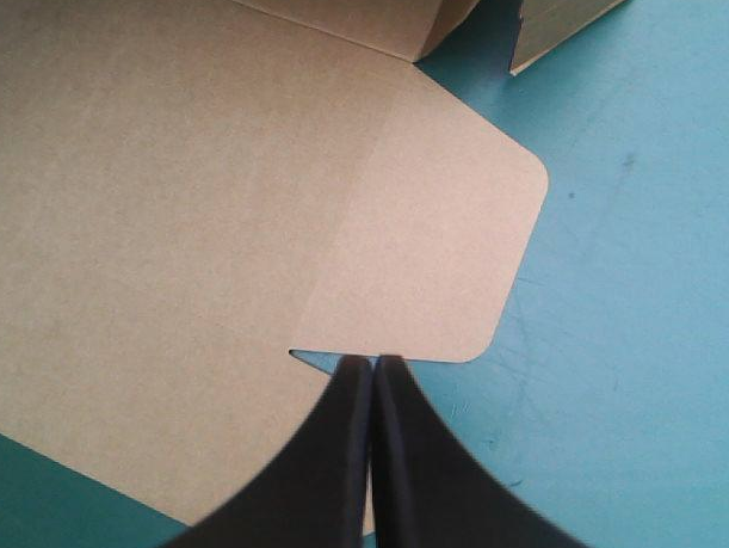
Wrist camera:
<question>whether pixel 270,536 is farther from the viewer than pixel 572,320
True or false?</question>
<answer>false</answer>
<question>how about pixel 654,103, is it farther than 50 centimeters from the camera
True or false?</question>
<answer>false</answer>
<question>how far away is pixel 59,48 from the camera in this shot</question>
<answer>36.4 centimeters</answer>
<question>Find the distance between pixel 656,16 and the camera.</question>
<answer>33.9 centimeters</answer>
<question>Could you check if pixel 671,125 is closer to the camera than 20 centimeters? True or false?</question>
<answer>false</answer>
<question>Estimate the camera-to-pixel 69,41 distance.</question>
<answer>36.4 centimeters</answer>
